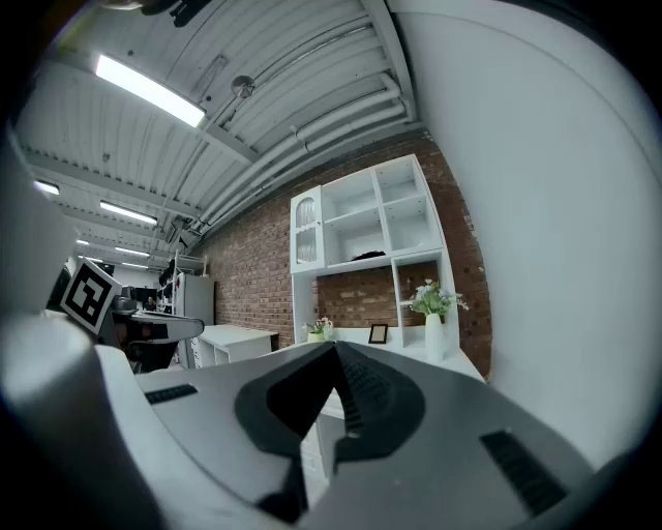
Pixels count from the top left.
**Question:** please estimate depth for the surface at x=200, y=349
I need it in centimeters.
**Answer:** Roughly 128.7 cm from the viewpoint.

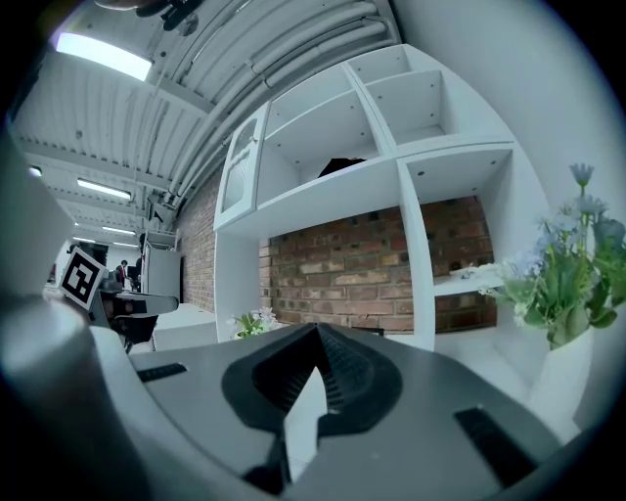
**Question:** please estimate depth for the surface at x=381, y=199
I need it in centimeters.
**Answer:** Roughly 40.5 cm from the viewpoint.

